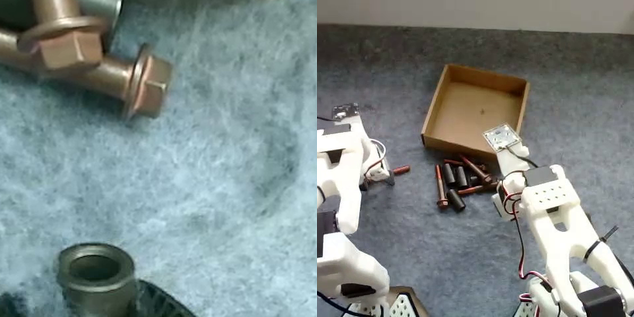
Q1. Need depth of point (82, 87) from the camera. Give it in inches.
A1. ~5.4 inches.

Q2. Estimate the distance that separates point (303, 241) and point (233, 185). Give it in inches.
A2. ~1.0 inches.

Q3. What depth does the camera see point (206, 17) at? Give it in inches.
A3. ~5.4 inches.

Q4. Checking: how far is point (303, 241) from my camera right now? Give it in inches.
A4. ~5.7 inches.

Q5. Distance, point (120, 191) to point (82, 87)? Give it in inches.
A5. ~1.2 inches.

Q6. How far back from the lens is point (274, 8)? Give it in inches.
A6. ~5.4 inches.

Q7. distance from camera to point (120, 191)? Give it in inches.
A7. ~5.6 inches.

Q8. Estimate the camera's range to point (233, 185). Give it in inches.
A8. ~5.6 inches.

